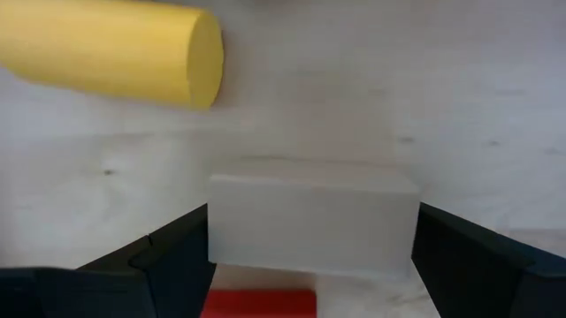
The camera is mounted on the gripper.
Prompt: To make the pale tan block at pixel (310, 219)'s bounding box enclose the yellow cylinder at pixel (115, 49) as well, do you extend it on the right or left side?
[A] left
[B] right
Response: A

Prompt: From the camera's view, which of left or right makes the statement 'the yellow cylinder at pixel (115, 49) lies to the ___ of the pale tan block at pixel (310, 219)' untrue?
[A] right
[B] left
Response: A

Prompt: Applying a synthetic depth-of-field filter focused right near the lens, which would lose more detail, the yellow cylinder at pixel (115, 49) or the red block at pixel (258, 303)?
[A] the red block
[B] the yellow cylinder
Response: A

Prompt: Reading the picture upward from its lower edge, which comes last, the pale tan block at pixel (310, 219) or the yellow cylinder at pixel (115, 49)?
[A] the pale tan block
[B] the yellow cylinder
Response: B

Prompt: If the gripper always grabs whichever remaining object is closest to the camera, would it grab the yellow cylinder at pixel (115, 49) later than the red block at pixel (258, 303)?
[A] no
[B] yes
Response: A

